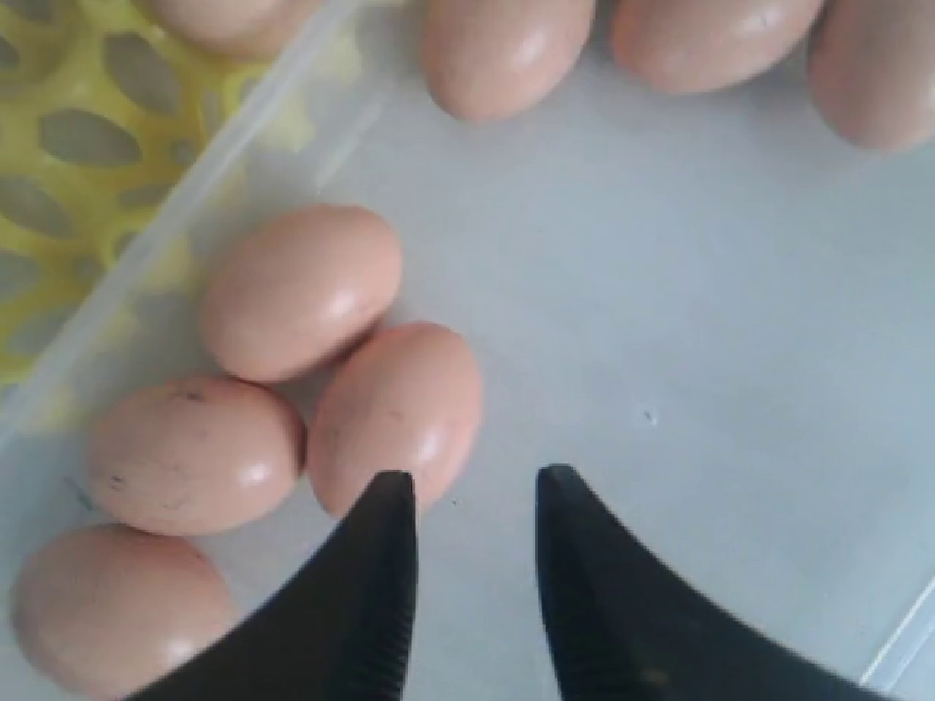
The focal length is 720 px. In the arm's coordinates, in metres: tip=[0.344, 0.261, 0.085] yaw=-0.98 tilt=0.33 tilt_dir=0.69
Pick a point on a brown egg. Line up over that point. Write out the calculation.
Brown egg: at (395, 418)
Spot straight below the gripper: (474, 445)
Gap right in the image: about -0.019 m
Gap up in the image: about 0.008 m
Image right, in the arm's axes = (cos(yaw), sin(yaw)) = (cos(-0.98), sin(-0.98)) = (0.557, -0.830)
Image up, in the arm's axes = (-sin(yaw), cos(yaw)) = (0.830, 0.557)
Move = gap right * image right + gap up * image up = -0.019 * (0.557, -0.830) + 0.008 * (0.830, 0.557) = (-0.004, 0.020) m
Target = tip + move = (0.344, 0.261) + (-0.004, 0.020) = (0.340, 0.281) m
Length of the move = sqrt((-0.004)^2 + 0.020^2) = 0.02040 m
Lined up before moving (within 0.02 m)? 0.02040 >= 0.02, so no
